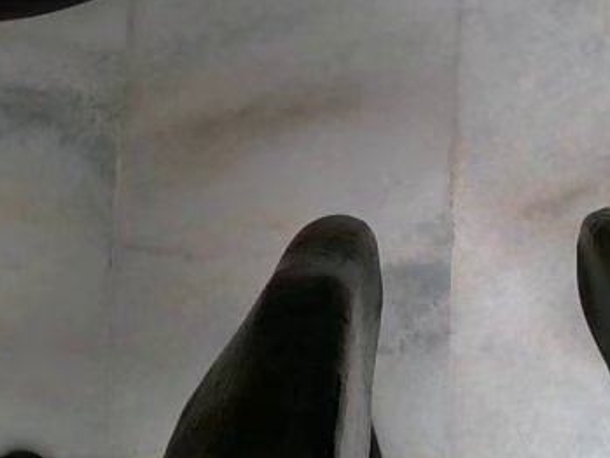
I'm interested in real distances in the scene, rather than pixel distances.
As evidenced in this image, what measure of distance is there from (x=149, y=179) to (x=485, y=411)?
380 mm

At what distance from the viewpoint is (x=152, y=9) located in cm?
69.9

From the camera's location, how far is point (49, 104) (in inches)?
27.71

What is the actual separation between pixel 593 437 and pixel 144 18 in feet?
1.89

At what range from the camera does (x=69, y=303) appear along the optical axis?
68.6cm

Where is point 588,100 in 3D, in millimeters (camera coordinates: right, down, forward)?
(271, -123, 644)

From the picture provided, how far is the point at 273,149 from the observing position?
26.85 inches

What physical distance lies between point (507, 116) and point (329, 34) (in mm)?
191

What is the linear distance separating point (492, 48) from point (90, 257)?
428 mm

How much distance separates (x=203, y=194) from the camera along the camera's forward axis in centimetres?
68.4

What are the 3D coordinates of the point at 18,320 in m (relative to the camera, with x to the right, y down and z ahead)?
(-0.256, 0.081, 0.689)

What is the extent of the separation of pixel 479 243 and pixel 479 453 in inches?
7.37

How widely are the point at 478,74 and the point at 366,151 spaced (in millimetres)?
132

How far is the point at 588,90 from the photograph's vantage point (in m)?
0.64

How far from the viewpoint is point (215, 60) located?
0.70m

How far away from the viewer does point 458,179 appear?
25.53 inches

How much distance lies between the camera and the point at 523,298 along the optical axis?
2.081 feet

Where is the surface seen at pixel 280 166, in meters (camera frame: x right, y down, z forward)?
(-0.022, -0.059, 0.675)
